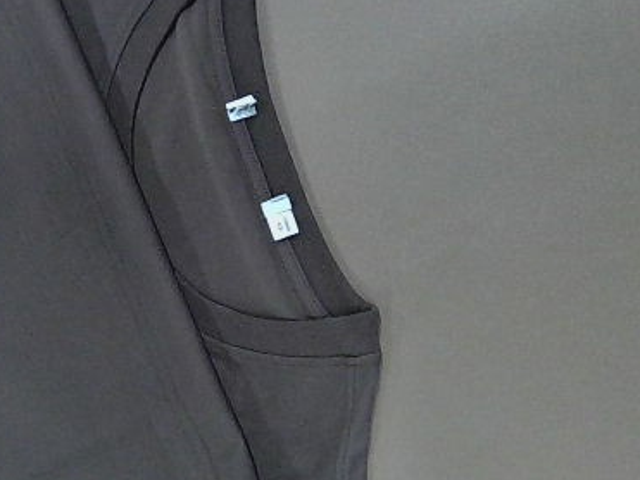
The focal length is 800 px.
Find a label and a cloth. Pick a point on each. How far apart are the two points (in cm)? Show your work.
Label: pixel (278, 209), depth ~ 36.2 cm
Cloth: pixel (66, 382), depth ~ 40.5 cm
Offset in the image plane ~ 13.6 cm
Depth offset = 40.5 - 36.2 = 4.3 cm
Straight-line distance = sqrt(offset in the image plane**2 + depth offset**2) = sqrt(13.6**2 + 4.3**2) = 14.3 cm
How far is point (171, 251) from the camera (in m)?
0.382
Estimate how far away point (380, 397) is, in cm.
34.9
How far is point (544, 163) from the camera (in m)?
0.324
